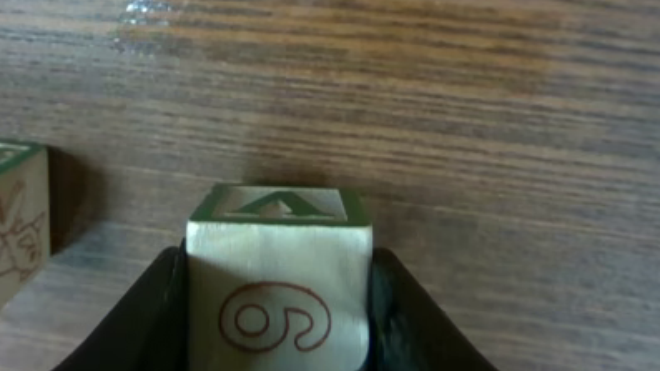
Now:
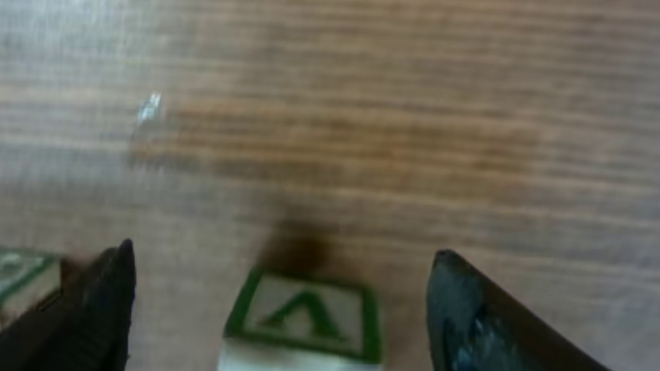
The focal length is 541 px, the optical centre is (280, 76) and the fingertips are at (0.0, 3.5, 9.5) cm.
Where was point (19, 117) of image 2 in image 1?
out of view
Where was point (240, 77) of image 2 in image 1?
out of view
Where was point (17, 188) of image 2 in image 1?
out of view
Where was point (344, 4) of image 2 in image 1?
out of view
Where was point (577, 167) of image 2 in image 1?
[601, 53]
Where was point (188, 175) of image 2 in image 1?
[181, 59]
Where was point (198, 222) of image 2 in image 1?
[191, 110]
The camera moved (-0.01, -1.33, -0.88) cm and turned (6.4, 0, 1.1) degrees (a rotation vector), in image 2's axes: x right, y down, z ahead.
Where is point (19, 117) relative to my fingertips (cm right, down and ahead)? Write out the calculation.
In image 1: out of view, so can't triangulate
Depth ≈ 13.2 cm
Right of the camera = (x − centre x) × depth ÷ focal length = (19 − 280) × 13.2 ÷ 541 = -6.4 cm
Down from the camera = (y − centre y) × depth ÷ focal length = (117 − 76) × 13.2 ÷ 541 = 1.0 cm
From the fingertips = (right, down, depth) − fingertips = (-6.4, 1.0, 13.2) − (0.0, 3.5, 9.5) = (-6.4, -2.5, 3.7) cm
Between the fingers? no
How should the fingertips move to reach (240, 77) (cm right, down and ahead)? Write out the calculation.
In image 1: out of view, so can't triangulate
Depth ≈ 12.4 cm
Right of the camera = (x − centre x) × depth ÷ focal length = (240 − 280) × 12.4 ÷ 541 = -0.9 cm
Down from the camera = (y − centre y) × depth ÷ focal length = (77 − 76) × 12.4 ÷ 541 = 0.0 cm
From the fingertips = (right, down, depth) − fingertips = (-0.9, 0.0, 12.4) − (0.0, 3.5, 9.5) = (-0.9, -3.5, 2.9) cm
Between the fingers? no
